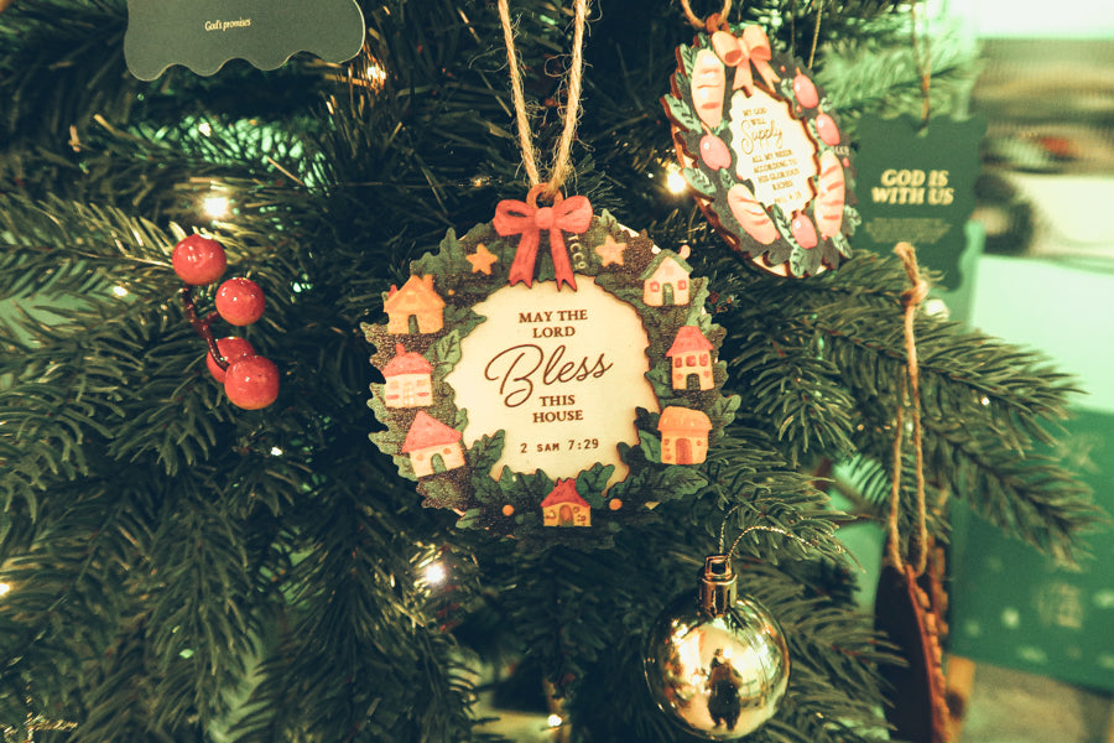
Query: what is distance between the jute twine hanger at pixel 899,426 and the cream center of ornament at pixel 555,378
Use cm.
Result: 10.4 cm.
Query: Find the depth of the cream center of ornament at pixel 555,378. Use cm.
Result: 22.2 cm.
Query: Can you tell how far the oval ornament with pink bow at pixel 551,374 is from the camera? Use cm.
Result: 22.2 cm.
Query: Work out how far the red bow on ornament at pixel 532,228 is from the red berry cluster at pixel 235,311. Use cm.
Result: 7.5 cm.
